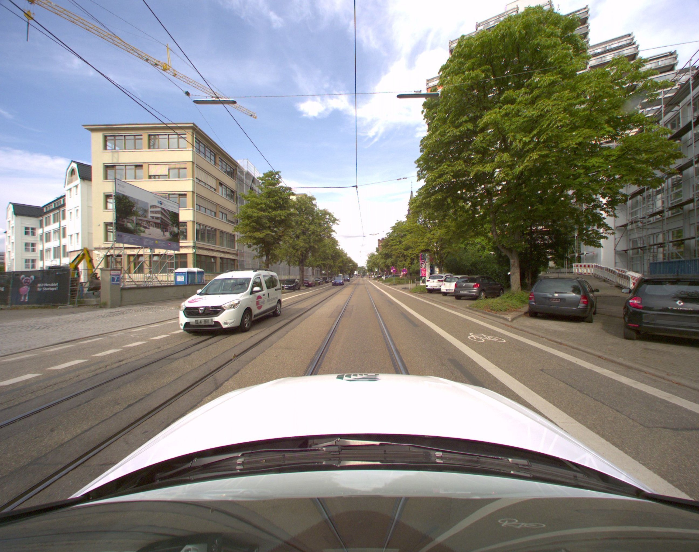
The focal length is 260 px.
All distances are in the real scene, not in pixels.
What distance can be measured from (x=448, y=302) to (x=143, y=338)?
43.8 feet

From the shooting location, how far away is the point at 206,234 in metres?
37.1

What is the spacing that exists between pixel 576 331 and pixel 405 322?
4484 mm

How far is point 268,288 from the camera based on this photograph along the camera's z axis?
28.5 feet

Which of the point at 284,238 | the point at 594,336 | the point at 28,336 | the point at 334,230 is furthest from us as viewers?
the point at 334,230

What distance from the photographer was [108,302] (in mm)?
13190

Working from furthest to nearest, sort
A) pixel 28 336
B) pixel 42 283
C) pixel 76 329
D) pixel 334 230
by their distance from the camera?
pixel 334 230, pixel 42 283, pixel 76 329, pixel 28 336

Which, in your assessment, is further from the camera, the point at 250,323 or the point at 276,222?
the point at 276,222

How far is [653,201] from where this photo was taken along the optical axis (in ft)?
61.1

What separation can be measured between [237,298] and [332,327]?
285 cm

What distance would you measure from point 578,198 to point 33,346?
20.8 m

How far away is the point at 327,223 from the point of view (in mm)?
36311

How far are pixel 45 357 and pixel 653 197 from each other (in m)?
31.6

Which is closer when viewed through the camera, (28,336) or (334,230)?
(28,336)

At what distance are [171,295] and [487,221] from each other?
69.2 ft

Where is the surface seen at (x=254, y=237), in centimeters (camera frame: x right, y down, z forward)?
(-859, -316, 2249)

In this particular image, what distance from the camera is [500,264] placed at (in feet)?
67.6

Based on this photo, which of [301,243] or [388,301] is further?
[301,243]

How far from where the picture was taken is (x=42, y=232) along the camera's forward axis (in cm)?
6531

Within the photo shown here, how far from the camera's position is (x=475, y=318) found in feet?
30.8

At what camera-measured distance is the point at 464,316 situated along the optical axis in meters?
9.66

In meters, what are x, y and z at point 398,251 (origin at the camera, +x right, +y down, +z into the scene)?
(7.14, -3.67, 41.78)

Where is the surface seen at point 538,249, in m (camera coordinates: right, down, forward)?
(12.34, -1.63, 17.52)
